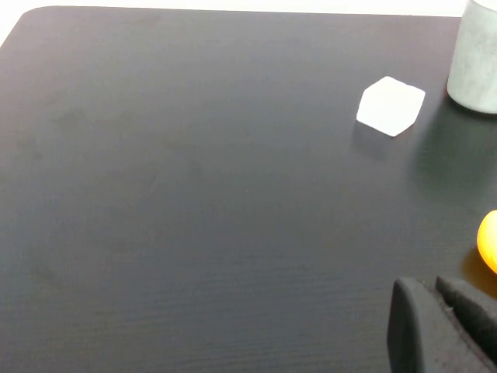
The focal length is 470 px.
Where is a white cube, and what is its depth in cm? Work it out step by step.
Location: (390, 105)
Edges: (362, 95), (416, 117)
Size in the image = sqrt((416 - 362)**2 + (117 - 95)**2) = 58 px
Actual size ~ 4.8 cm
Distance = focal length * actual size / size in the image = 470 * 4.8 / 58 = 38.9 cm
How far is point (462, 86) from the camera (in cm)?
41.0
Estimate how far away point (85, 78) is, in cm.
41.3
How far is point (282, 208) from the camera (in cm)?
29.6
